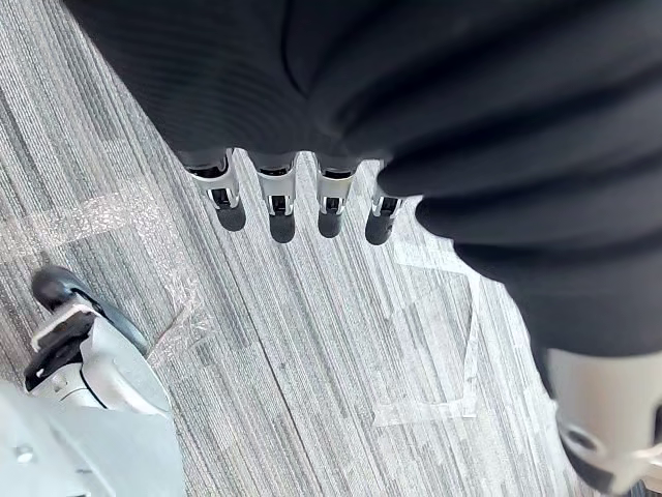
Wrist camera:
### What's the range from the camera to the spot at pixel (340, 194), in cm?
16.9 cm

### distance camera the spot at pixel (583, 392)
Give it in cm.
8.9 cm

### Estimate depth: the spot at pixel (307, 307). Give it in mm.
680 mm

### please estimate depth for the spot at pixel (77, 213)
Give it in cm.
51.7 cm

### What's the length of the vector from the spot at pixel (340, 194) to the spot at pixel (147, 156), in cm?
53.9 cm

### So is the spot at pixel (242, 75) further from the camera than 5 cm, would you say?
yes

